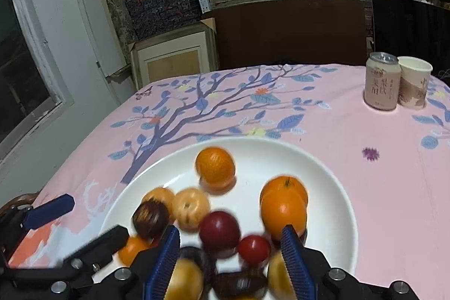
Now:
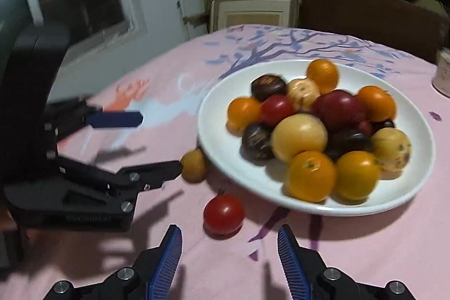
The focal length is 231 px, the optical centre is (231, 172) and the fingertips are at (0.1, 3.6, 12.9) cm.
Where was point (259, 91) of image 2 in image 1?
[140, 228]
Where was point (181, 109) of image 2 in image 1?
[87, 239]
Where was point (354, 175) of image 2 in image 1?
out of view
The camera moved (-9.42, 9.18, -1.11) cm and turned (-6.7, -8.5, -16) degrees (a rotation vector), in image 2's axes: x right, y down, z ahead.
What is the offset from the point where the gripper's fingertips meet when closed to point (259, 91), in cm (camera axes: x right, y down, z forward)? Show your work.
In image 1: (140, 228)
Lens distortion: too large to triangulate
Depth ~ 22.8 cm
Right of the camera ~ 2.9 cm
Down from the camera ~ -8.4 cm
Offset = (right, down, depth) - fingertips = (2.9, -8.4, 22.8) - (0.1, 3.6, 12.9) = (2.8, -12.0, 9.9) cm
Is that point where the fingertips would close? no
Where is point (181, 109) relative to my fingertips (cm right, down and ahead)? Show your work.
In image 1: (87, 239)
Lens distortion: too large to triangulate
Depth ~ 31.0 cm
Right of the camera ~ -7.0 cm
Down from the camera ~ -8.8 cm
Offset = (right, down, depth) - fingertips = (-7.0, -8.8, 31.0) - (0.1, 3.6, 12.9) = (-7.1, -12.4, 18.1) cm
Is that point where the fingertips would close? no
